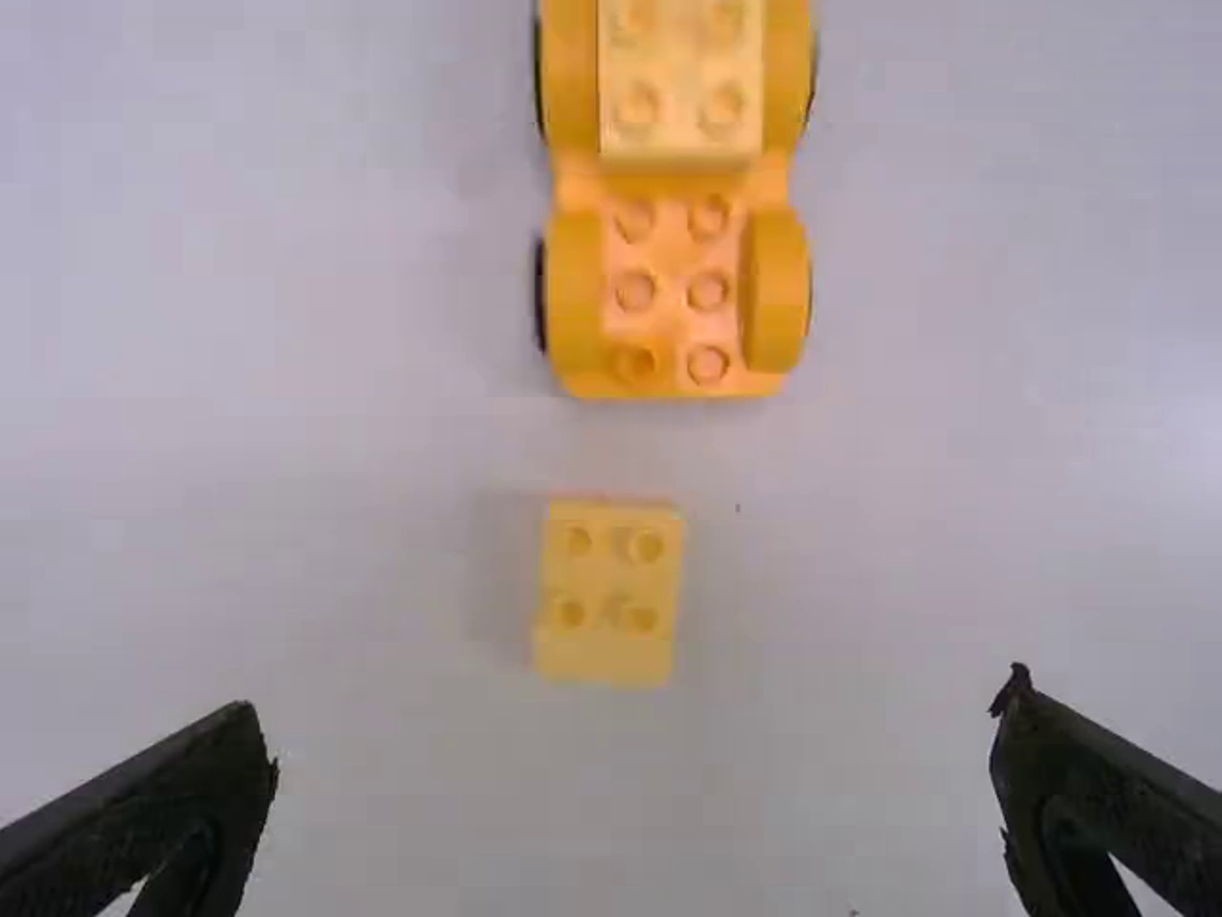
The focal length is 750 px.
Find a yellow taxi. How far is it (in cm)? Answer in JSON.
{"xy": [673, 308], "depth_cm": 16.8}
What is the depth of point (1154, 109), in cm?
19.0
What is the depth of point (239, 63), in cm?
18.3
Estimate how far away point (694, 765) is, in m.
0.202
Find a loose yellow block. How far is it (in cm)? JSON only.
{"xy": [608, 598], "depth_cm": 17.9}
